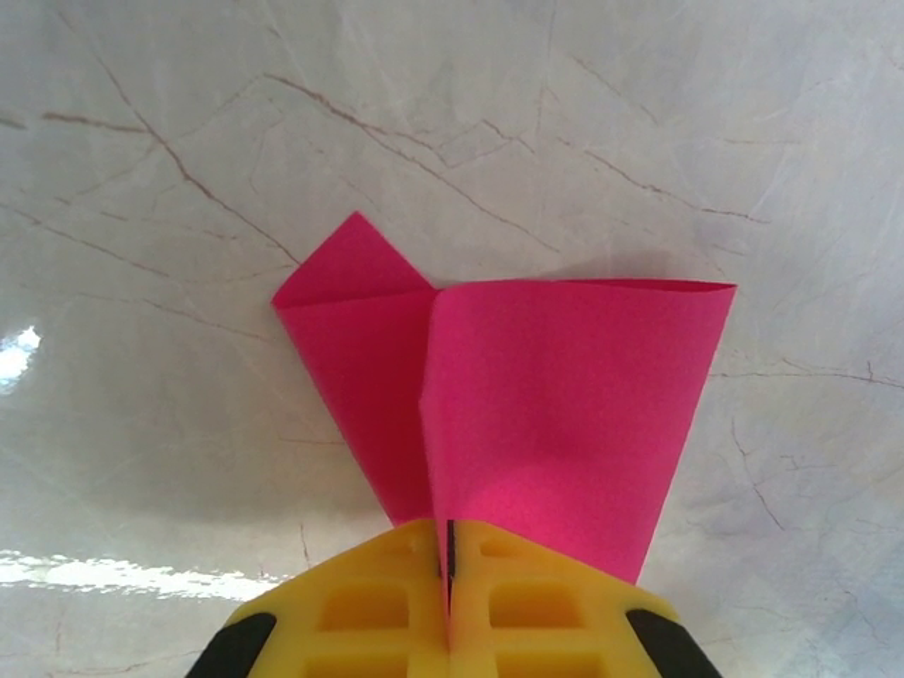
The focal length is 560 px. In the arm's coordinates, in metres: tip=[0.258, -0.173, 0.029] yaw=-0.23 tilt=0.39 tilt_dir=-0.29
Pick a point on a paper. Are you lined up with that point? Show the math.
Paper: at (523, 406)
Going straight down, the gripper lands at: (427, 511)
Gap right in the picture ≈ 0.018 m
Gap up in the picture ≈ 0.019 m
Picture right, in the arm's axes = (cos(yaw), sin(yaw)) = (cos(-0.23), sin(-0.23)) = (0.974, -0.228)
Picture up, in the arm's axes = (-sin(yaw), cos(yaw)) = (0.228, 0.974)
Move = gap right × picture right + gap up × picture up = 0.018 × (0.974, -0.228) + 0.019 × (0.228, 0.974) = (0.022, 0.014) m
New position = tip + move = (0.258, -0.173) + (0.022, 0.014) = (0.280, -0.159) m
Length of the move = √(0.022² + 0.014²) = 0.026 m
Lined up (within 0.02 m)? 0.026 ≥ 0.02, so no
